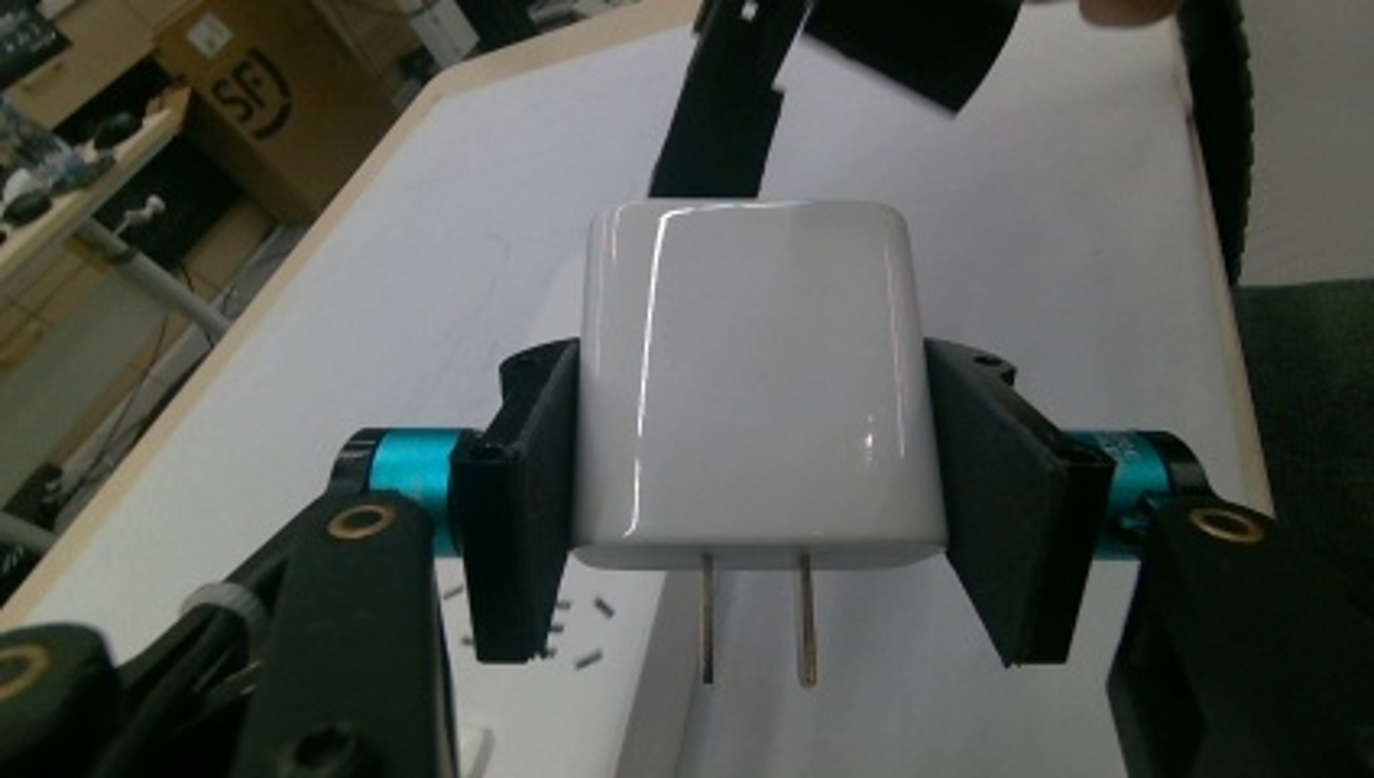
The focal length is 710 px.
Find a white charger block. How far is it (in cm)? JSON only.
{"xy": [756, 429], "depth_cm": 8.4}
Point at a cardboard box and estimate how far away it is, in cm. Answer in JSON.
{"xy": [293, 115], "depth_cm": 223.7}
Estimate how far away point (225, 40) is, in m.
2.061
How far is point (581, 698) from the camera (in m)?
0.174
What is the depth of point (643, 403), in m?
0.086
